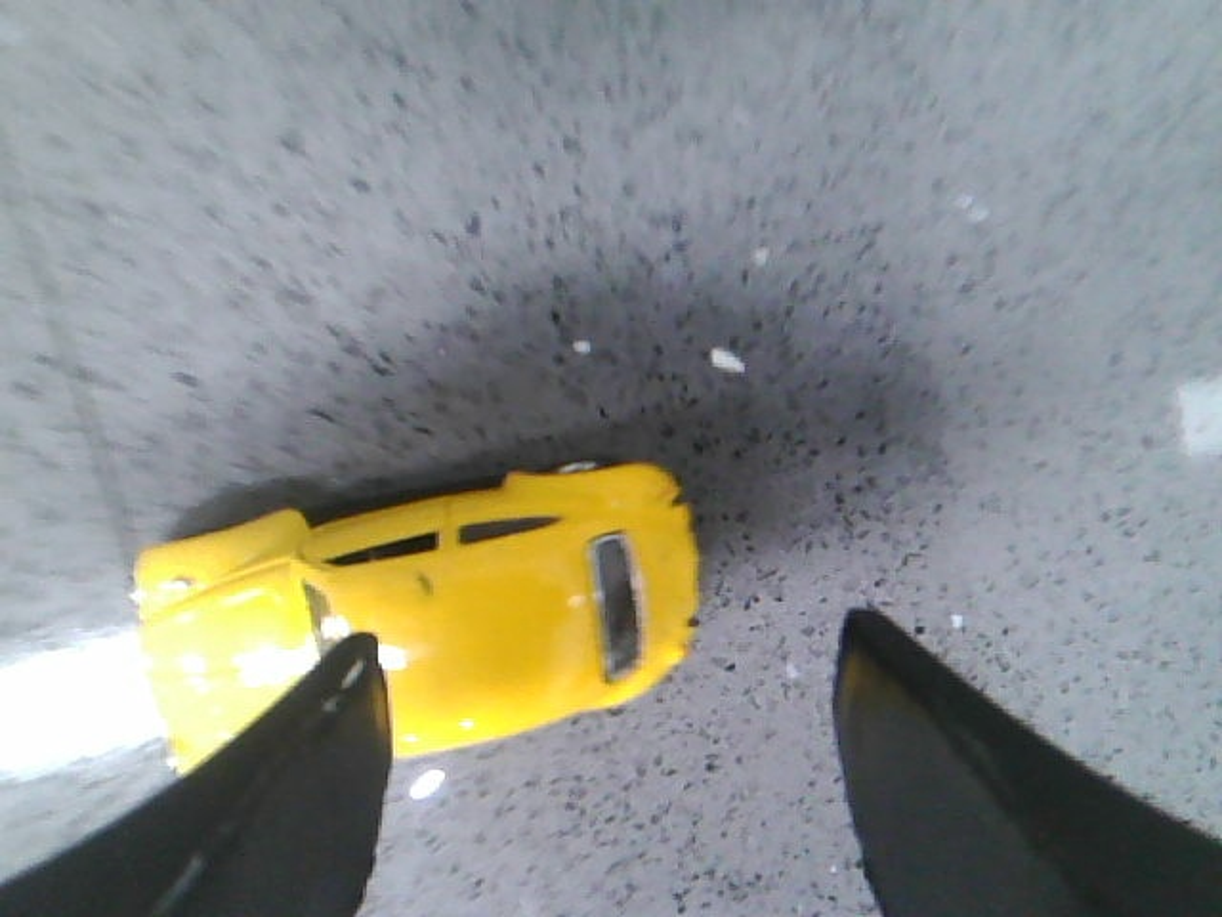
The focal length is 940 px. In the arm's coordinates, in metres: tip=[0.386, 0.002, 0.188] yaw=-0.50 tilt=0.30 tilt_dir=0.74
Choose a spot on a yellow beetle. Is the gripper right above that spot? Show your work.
Yellow beetle: at (527, 602)
Where the gripper would land: (599, 603)
Gap right in the image ≈ -0.012 m
Gap up in the image ≈ 0.001 m
Image right, in the arm's axes = (cos(yaw), sin(yaw)) = (cos(-0.50), sin(-0.50)) = (0.878, -0.479)
Image up, in the arm's axes = (-sin(yaw), cos(yaw)) = (0.479, 0.878)
Move = gap right * image right + gap up * image up = -0.012 * (0.878, -0.479) + 0.001 * (0.479, 0.878) = (-0.010, 0.007) m
Target = tip + move = (0.386, 0.002) + (-0.010, 0.007) = (0.376, 0.009) m
Distance to move = sqrt((-0.010)^2 + 0.007^2) = 0.012 m
Lined up (within 0.02 m)? 0.012 < 0.02, so yes
